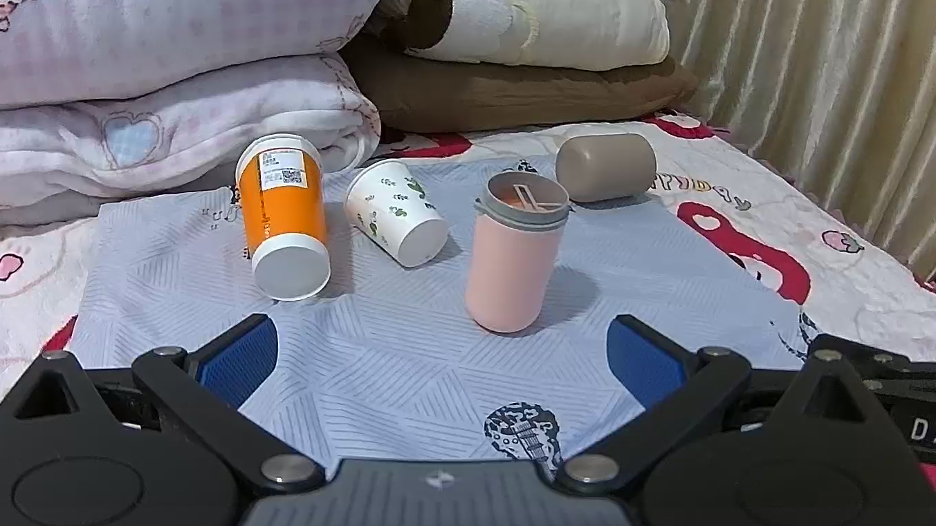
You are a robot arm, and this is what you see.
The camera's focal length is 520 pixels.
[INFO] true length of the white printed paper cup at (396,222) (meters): 0.098
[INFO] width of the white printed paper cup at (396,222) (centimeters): 6.5
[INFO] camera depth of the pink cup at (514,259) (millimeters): 349
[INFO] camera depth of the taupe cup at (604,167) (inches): 21.8
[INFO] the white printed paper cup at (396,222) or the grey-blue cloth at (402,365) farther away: white printed paper cup
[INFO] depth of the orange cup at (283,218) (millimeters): 381
